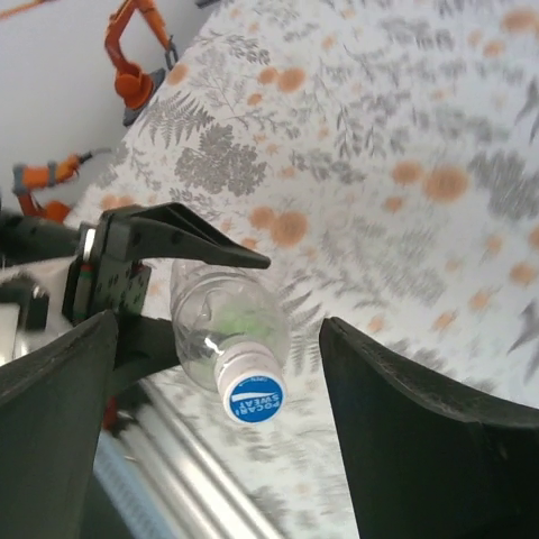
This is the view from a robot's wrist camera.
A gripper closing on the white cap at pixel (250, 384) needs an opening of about 1.1 in.
